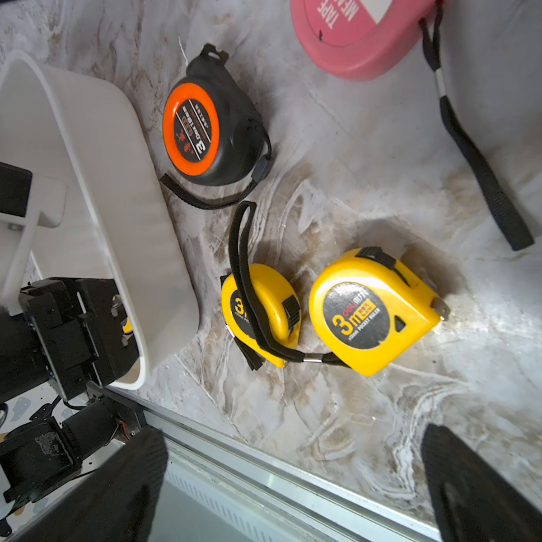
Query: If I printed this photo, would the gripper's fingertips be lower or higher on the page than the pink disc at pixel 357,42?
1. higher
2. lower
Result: 2.
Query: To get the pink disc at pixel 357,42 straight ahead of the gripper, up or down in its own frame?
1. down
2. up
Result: 2.
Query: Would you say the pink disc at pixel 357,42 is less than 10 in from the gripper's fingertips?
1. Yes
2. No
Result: 1.
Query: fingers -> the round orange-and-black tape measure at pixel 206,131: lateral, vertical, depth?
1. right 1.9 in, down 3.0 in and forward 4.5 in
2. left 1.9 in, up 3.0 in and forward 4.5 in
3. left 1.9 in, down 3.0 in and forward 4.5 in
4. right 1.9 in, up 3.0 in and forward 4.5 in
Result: 2.
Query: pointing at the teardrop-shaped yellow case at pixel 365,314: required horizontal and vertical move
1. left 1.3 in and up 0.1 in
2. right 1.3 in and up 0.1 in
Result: 2.
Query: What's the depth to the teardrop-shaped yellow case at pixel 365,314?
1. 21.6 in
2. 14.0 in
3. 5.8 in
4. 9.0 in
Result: 3.
